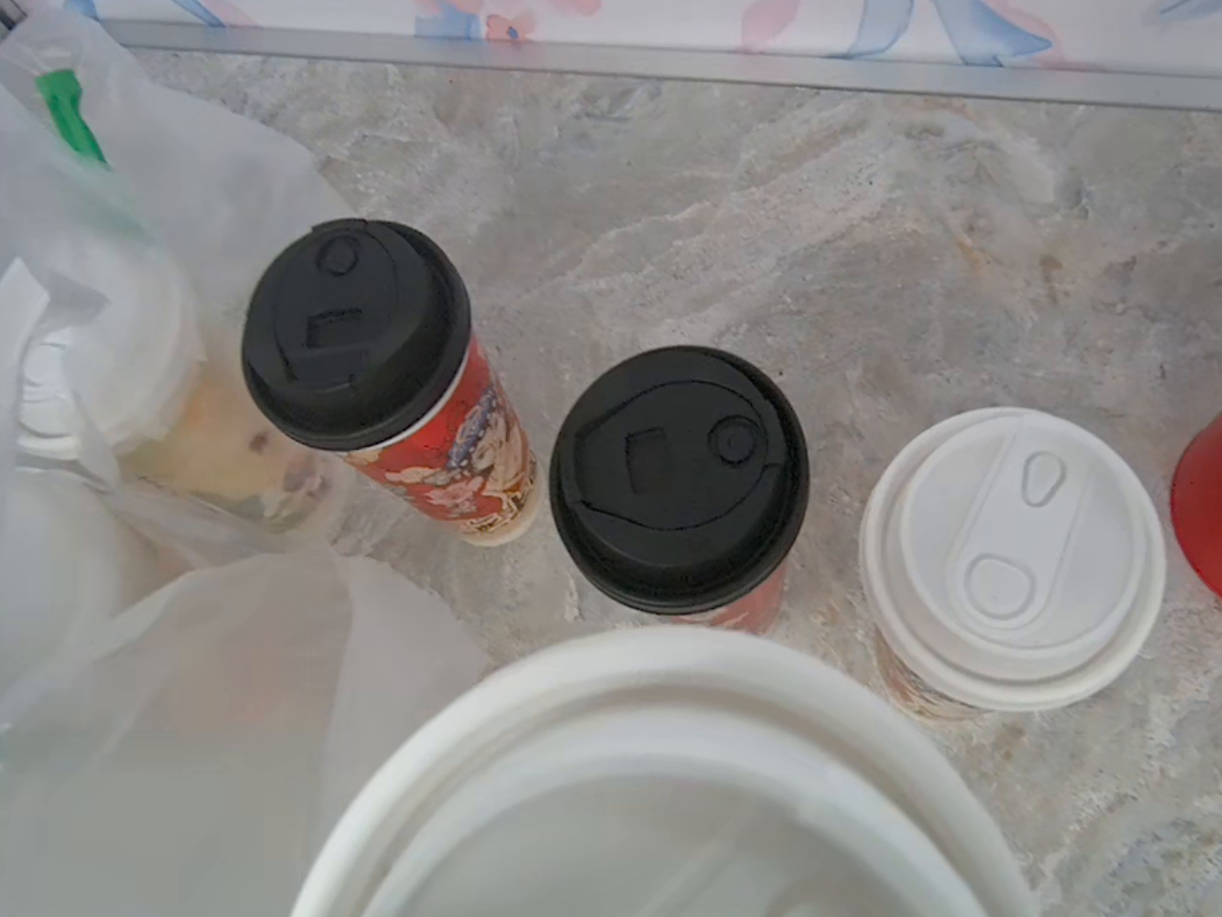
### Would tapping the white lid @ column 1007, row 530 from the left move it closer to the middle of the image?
no

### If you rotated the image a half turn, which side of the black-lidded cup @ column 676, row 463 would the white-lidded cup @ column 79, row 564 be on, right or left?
right

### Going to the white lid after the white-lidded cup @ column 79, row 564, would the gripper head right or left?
right

